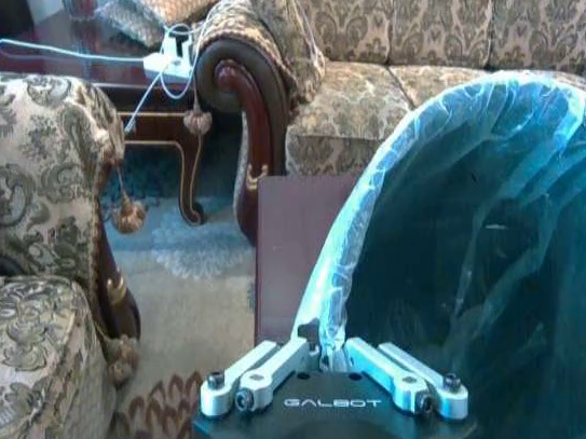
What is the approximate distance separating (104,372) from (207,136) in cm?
74.7

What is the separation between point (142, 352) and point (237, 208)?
51.9 cm

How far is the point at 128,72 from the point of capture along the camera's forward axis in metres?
1.322

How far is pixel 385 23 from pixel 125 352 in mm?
1506

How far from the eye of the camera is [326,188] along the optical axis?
875 millimetres

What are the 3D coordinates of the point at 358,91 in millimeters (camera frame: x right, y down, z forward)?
(268, -394, 1416)

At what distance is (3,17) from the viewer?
173.3cm

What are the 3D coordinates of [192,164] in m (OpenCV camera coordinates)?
(-0.404, -0.168, 1.424)

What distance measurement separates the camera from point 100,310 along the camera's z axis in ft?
2.949

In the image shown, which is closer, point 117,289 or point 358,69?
point 117,289

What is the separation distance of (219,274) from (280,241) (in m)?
0.700

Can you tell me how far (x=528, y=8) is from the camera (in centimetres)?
165.6

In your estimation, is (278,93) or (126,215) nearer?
(126,215)

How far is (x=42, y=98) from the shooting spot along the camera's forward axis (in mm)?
751

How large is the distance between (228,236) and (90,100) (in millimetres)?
783

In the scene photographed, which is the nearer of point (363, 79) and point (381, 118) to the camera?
point (381, 118)

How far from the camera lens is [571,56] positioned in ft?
5.681

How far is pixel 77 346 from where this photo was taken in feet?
2.251

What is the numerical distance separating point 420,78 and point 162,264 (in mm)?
1275

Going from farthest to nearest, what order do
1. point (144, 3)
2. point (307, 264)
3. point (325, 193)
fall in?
point (144, 3) > point (325, 193) > point (307, 264)

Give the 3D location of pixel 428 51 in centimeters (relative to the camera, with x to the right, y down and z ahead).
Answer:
(67.3, -62.6, 170.4)

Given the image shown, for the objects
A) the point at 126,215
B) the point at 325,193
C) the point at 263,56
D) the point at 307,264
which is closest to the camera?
the point at 307,264

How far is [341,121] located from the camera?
1.267 m
